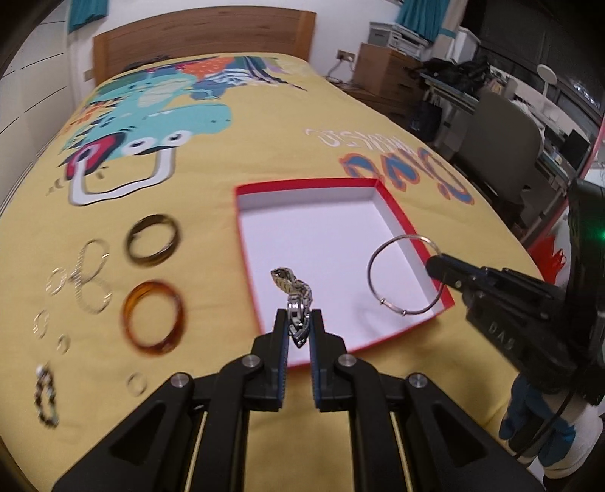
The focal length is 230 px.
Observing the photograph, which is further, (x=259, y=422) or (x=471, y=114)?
(x=471, y=114)

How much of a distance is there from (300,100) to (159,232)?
660 millimetres

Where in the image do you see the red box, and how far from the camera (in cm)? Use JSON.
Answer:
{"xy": [393, 211], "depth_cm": 29.5}

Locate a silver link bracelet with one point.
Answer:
(293, 291)

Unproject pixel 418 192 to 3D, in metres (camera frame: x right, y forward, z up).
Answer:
(0.224, 0.386, 0.117)

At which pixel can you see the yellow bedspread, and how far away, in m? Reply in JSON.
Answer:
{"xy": [264, 144], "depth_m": 0.402}

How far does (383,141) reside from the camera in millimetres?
508

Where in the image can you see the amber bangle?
[155, 316]

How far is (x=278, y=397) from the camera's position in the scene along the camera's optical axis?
2.65 inches

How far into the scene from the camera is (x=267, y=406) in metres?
0.067

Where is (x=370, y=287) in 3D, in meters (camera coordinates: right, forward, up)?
(0.073, 0.229, -0.033)

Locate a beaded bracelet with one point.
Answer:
[45, 397]

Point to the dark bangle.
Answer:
[152, 240]

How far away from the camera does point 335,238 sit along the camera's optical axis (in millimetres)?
285

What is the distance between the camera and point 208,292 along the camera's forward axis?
0.221 metres

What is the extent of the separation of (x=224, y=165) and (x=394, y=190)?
0.959 feet

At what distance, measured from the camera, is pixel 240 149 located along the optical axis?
1.237 feet

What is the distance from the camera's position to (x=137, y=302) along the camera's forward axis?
0.652ft

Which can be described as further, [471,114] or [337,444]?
[471,114]

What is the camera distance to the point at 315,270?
0.836 feet

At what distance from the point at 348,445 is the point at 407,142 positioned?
0.688 meters

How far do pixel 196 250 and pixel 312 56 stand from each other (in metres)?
1.852

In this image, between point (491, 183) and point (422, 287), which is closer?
point (422, 287)
